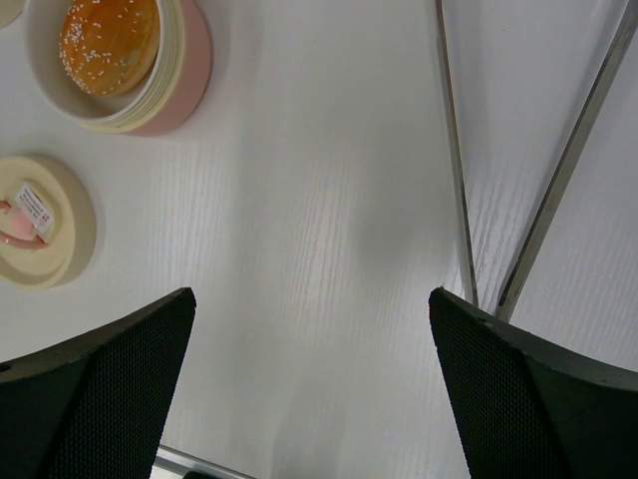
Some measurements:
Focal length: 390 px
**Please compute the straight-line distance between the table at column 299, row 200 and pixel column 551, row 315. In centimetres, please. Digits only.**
18.3

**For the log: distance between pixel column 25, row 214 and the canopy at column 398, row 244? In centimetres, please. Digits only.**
can't see any canopy

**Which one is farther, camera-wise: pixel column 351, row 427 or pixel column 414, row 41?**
pixel column 351, row 427

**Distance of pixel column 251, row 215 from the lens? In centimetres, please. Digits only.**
29.1

